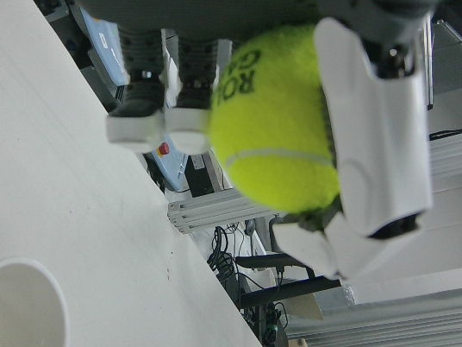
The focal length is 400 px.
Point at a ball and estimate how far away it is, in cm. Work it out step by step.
Location: (277, 118)
Opposite edges: (254, 39), (282, 211)
Span in pixels = sqrt((282 - 254)^2 + (211 - 39)^2) = 174 px
Actual span: about 4.8 cm
Depth = focal length * actual span / span in pixels = 400 * 4.8 / 174 = 11.0 cm
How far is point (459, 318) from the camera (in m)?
2.002
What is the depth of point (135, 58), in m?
0.140
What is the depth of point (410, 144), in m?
0.079
